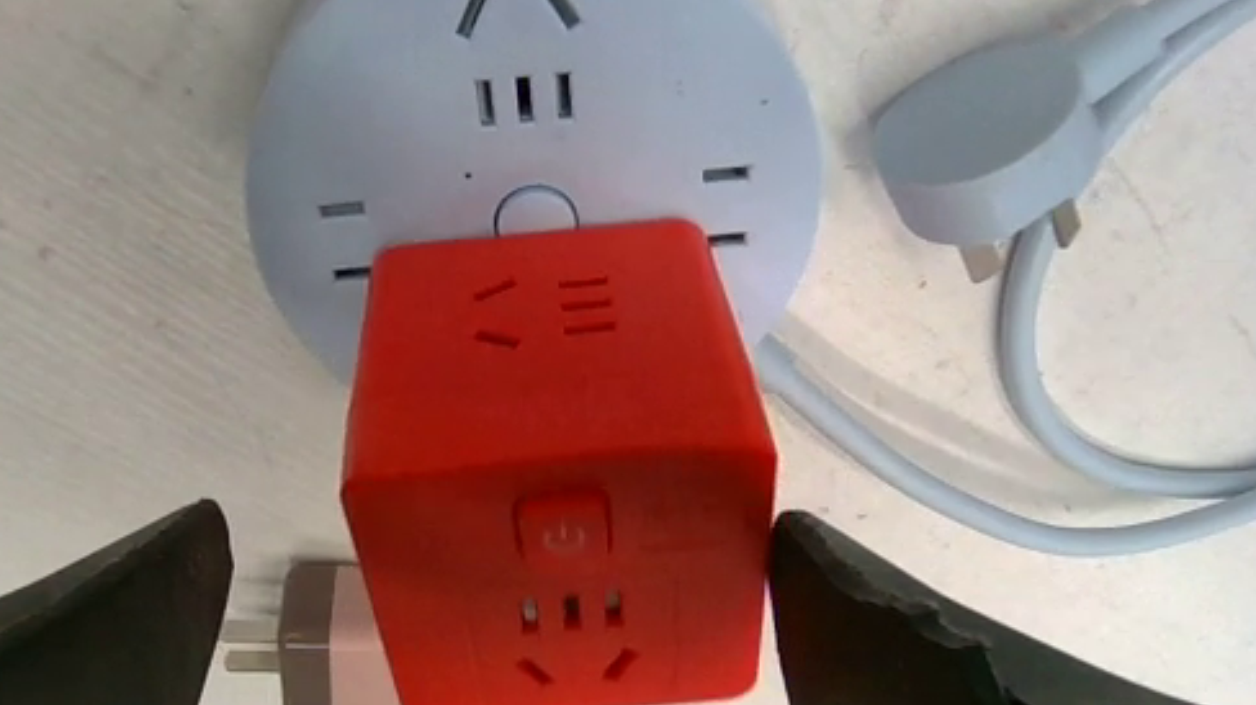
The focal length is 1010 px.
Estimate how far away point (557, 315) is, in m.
0.15
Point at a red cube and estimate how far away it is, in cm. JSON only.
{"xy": [559, 472], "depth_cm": 13.4}
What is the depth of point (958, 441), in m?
0.25
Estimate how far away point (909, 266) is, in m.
0.22
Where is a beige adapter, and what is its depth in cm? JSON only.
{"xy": [302, 659], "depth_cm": 25.3}
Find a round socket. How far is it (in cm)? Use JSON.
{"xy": [438, 70], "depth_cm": 15.8}
